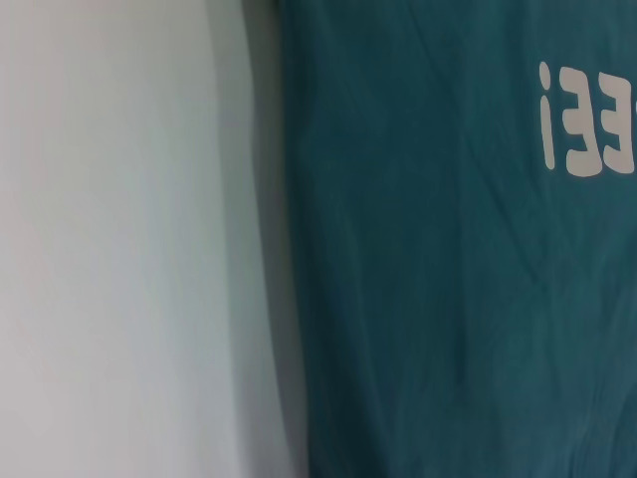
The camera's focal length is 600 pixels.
Query: For my depth test, please say which of the spot at pixel (632, 286) and the spot at pixel (283, 367) is the farther object.
Result: The spot at pixel (632, 286)
Query: Range to the spot at pixel (584, 340)? Round it.
Result: 0.30 m
Query: Which is nearer in depth, the spot at pixel (409, 329) or the spot at pixel (561, 292)?
Result: The spot at pixel (409, 329)
Query: Which is farther out, the spot at pixel (589, 190) or the spot at pixel (435, 155)?
Result: The spot at pixel (589, 190)
